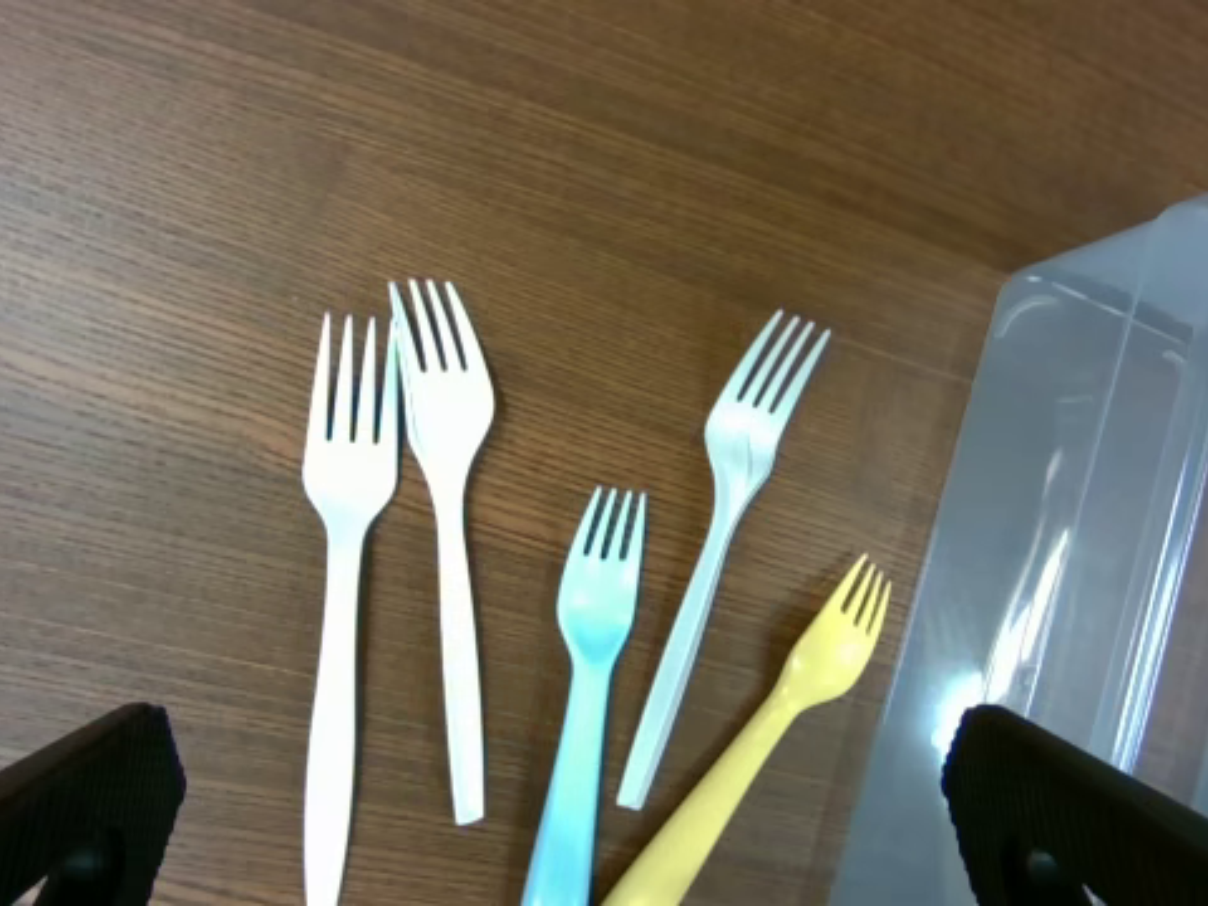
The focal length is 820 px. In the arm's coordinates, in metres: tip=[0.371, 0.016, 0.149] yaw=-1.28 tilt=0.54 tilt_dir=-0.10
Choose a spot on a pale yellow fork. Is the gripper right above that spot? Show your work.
Pale yellow fork: pixel (829, 658)
Where the gripper would land: (449, 585)
Gap right in the image ≈ 0.126 m
Gap up in the image ≈ -0.026 m
Image right, in the arm's axes = (cos(yaw), sin(yaw)) = (cos(-1.28), sin(-1.28)) = (0.287, -0.958)
Image up, in the arm's axes = (-sin(yaw), cos(yaw)) = (0.958, 0.287)
Move = gap right · image right + gap up · image up = 0.126 · (0.287, -0.958) + (-0.026) · (0.958, 0.287) = (0.011, -0.128) m
Target = tip + move = (0.371, 0.016) + (0.011, -0.128) = (0.382, -0.112) m
Distance to move = √(0.011² + (-0.128)²) = 0.128 m
Lined up (within 0.02 m)? 0.128 ≥ 0.02, so no
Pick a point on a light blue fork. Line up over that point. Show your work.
Light blue fork: pixel (605, 554)
Where the gripper would land: (449, 585)
Gap right in the image ≈ 0.050 m
Gap up in the image ≈ 0.009 m
Image right, in the arm's axes = (cos(yaw), sin(yaw)) = (cos(-1.28), sin(-1.28)) = (0.287, -0.958)
Image up, in the arm's axes = (-sin(yaw), cos(yaw)) = (0.958, 0.287)
Move = gap right · image right + gap up · image up = 0.050 · (0.287, -0.958) + 0.009 · (0.958, 0.287) = (0.023, -0.045) m
Target = tip + move = (0.371, 0.016) + (0.023, -0.045) = (0.394, -0.029) m
Distance to move = √(0.023² + (-0.045)²) = 0.051 m
Lined up already (within 0.02 m)? 0.051 ≥ 0.02, so no
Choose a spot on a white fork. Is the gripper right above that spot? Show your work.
White fork: pixel (449, 378)
Where the gripper would land: (449, 585)
Gap right in the image ≈ -0.001 m
Gap up in the image ≈ 0.062 m
Image right, in the arm's axes = (cos(yaw), sin(yaw)) = (cos(-1.28), sin(-1.28)) = (0.287, -0.958)
Image up, in the arm's axes = (-sin(yaw), cos(yaw)) = (0.958, 0.287)
Move = gap right · image right + gap up · image up = -0.001 · (0.287, -0.958) + 0.062 · (0.958, 0.287) = (0.059, 0.019) m
Target = tip + move = (0.371, 0.016) + (0.059, 0.019) = (0.430, 0.035) m
Distance to move = √(0.059² + 0.019²) = 0.062 m
Lined up (within 0.02 m)? 0.062 ≥ 0.02, so no
